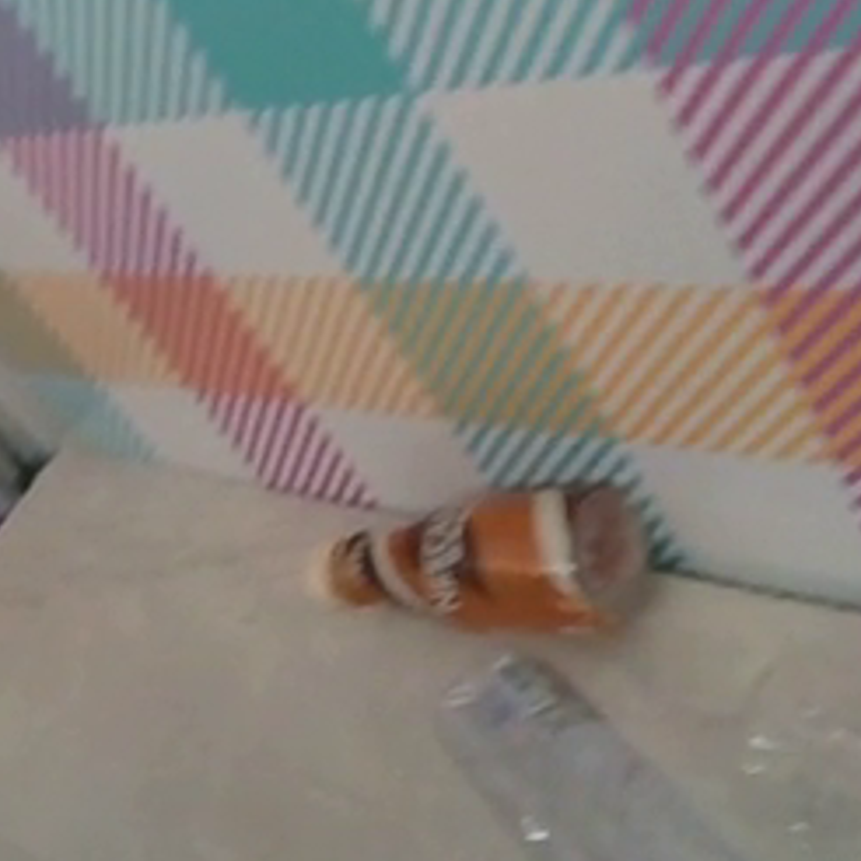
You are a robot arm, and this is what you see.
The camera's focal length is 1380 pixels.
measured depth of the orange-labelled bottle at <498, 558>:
55.5 cm
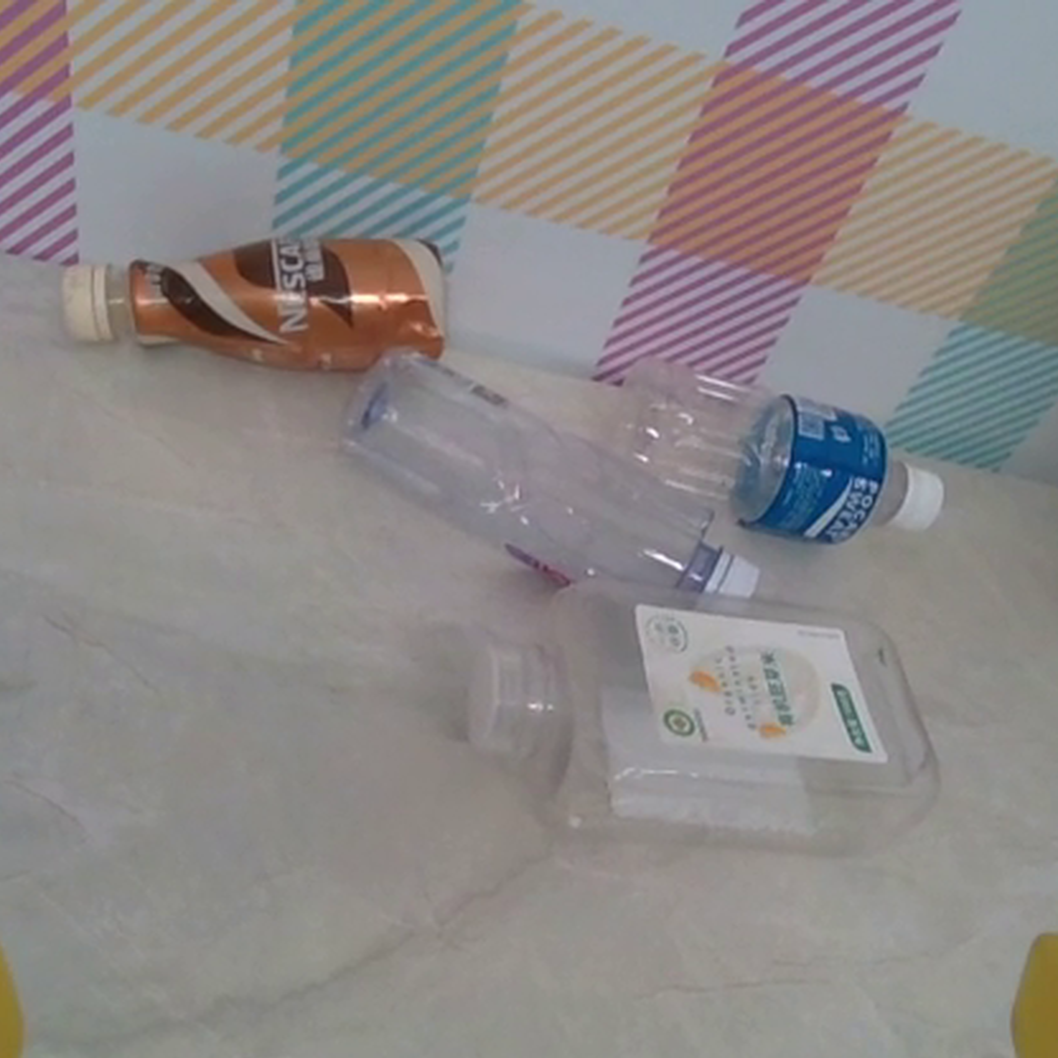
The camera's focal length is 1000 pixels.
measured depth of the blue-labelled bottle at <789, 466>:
44.3 cm
